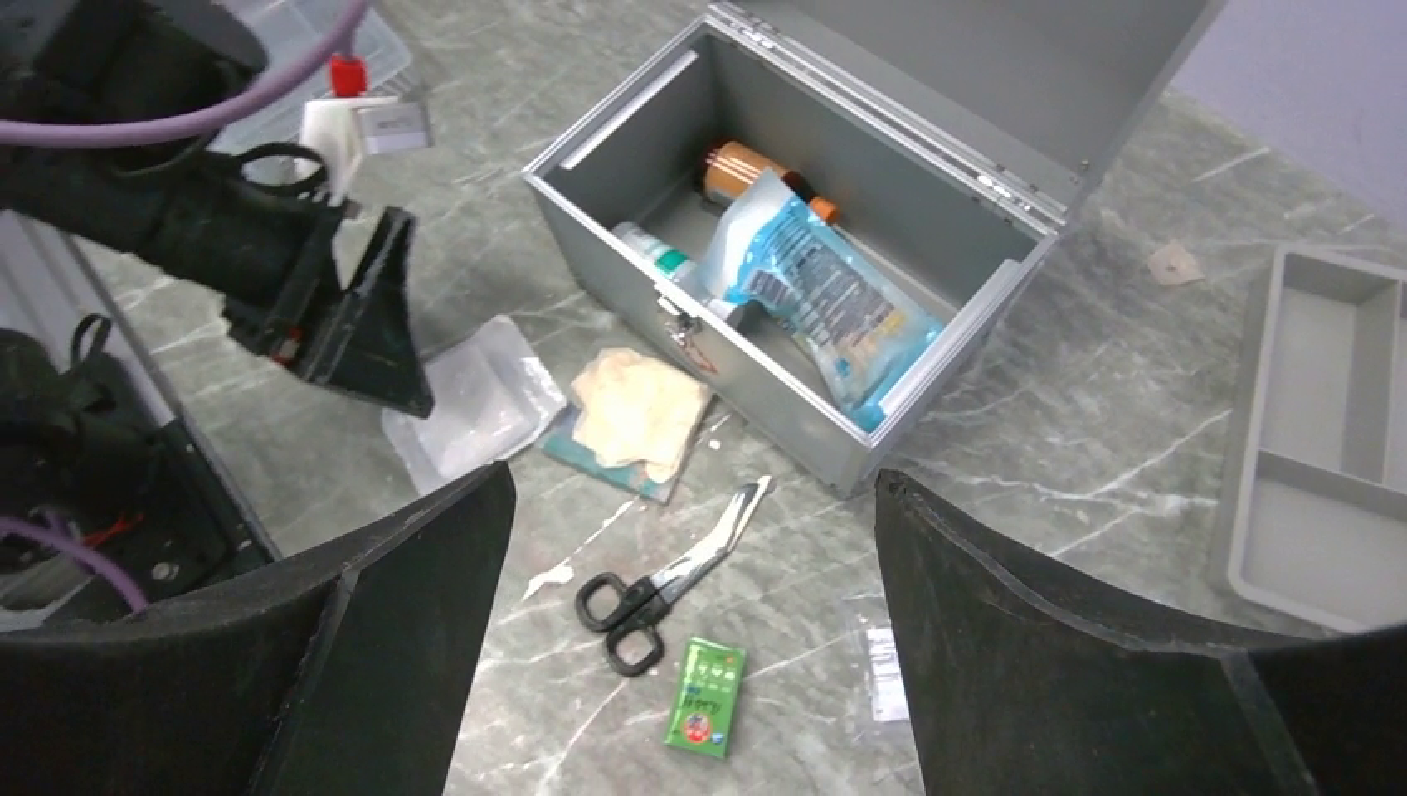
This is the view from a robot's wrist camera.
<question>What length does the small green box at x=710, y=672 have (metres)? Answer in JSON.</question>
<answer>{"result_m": 0.056}</answer>
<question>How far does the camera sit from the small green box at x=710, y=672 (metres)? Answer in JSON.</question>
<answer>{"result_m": 0.402}</answer>
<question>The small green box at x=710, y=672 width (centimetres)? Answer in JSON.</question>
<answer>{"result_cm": 3.2}</answer>
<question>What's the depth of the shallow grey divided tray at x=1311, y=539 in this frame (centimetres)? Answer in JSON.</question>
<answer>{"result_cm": 42.2}</answer>
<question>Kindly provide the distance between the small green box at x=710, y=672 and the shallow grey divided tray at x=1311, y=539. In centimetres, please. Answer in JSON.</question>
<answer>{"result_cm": 36.4}</answer>
